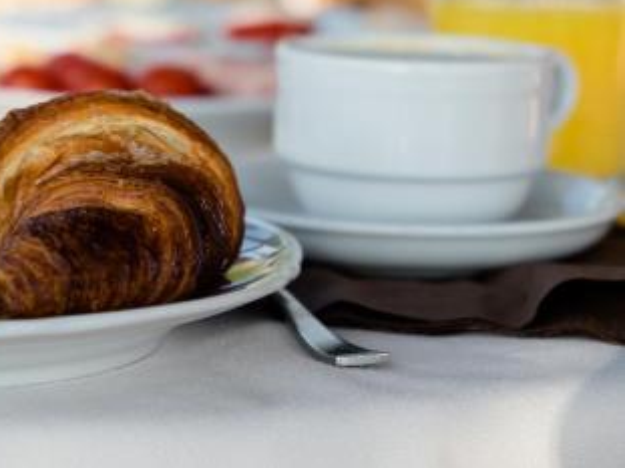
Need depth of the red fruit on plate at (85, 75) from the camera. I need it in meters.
1.367 m.

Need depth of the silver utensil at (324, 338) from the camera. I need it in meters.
0.930 m.

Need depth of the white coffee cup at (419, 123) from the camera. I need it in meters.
1.051 m.

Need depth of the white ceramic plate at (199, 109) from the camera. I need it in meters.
1.345 m.

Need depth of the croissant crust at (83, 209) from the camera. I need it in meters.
0.887 m.

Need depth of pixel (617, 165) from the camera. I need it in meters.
1.283 m.

